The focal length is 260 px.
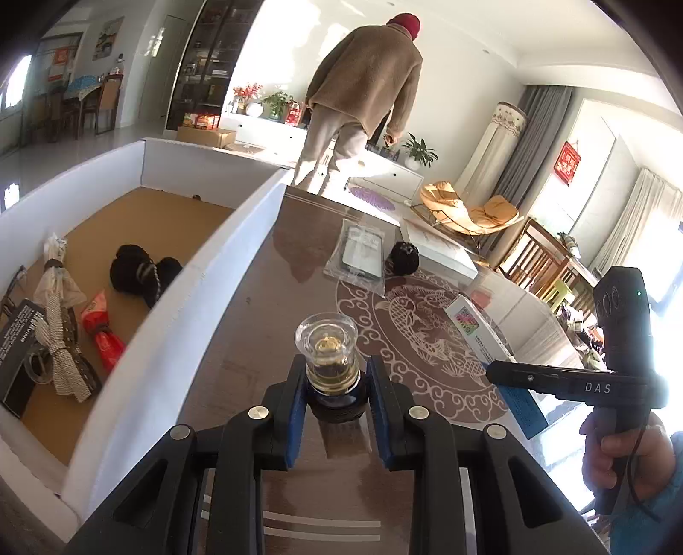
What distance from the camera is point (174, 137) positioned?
88.85 inches

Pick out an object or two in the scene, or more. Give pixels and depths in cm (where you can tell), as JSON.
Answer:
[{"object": "woven strap", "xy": [58, 329]}, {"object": "person", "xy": [363, 94], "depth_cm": 100.1}, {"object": "black pompom", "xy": [404, 258], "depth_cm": 44.0}, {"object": "bagged phone case", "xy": [363, 256], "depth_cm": 44.1}, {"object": "white book", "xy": [440, 248], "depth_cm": 59.5}, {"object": "red packet", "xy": [100, 331]}]

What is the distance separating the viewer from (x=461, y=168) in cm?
260.0

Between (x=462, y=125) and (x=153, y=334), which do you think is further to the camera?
(x=462, y=125)

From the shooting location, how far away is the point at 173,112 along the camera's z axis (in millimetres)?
2159

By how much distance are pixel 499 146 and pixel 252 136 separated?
8.879 ft

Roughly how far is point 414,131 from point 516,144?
1187mm

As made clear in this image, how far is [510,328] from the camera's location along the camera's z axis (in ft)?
1.62

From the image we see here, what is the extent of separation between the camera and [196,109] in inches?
87.08

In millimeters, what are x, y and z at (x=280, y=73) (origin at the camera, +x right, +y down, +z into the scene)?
(-606, -2499, 2123)

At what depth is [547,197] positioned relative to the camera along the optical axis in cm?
183.3

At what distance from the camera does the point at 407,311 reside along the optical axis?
391 millimetres

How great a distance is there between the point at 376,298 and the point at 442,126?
9.779 ft

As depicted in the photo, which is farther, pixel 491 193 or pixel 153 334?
pixel 491 193

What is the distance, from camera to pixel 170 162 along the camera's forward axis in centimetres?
36.5

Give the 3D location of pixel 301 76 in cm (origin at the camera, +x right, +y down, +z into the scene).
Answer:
(-36.7, -243.8, 216.1)

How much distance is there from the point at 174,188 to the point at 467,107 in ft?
10.56

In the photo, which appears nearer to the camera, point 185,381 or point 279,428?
point 279,428
